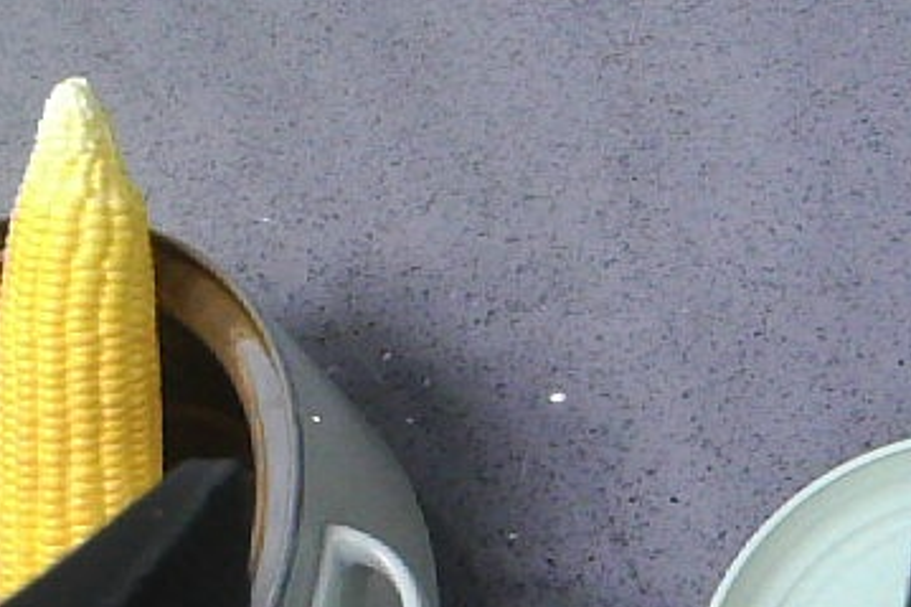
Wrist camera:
Would the gripper have to move left or right to meet the corn at [77, 351]? That's left.
How far to go forward till I'm level with the corn at [77, 351]? Roughly 219mm.
